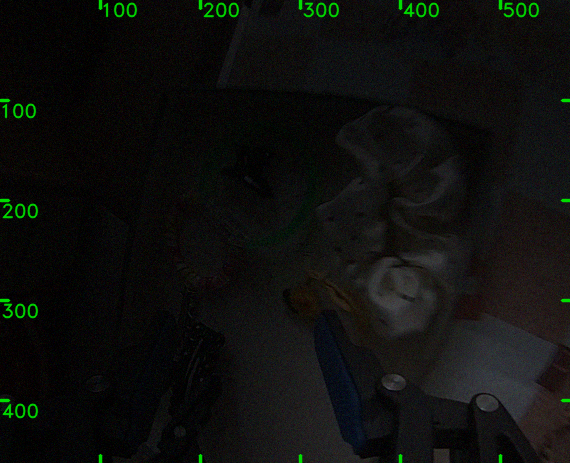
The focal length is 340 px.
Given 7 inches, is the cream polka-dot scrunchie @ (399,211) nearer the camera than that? Yes
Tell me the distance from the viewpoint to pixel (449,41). Approximately 6.1 inches
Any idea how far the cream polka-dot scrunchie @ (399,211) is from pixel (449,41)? Approximately 4.4 inches
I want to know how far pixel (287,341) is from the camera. Approximately 7.8 inches
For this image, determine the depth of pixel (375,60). Approximately 7.0 inches
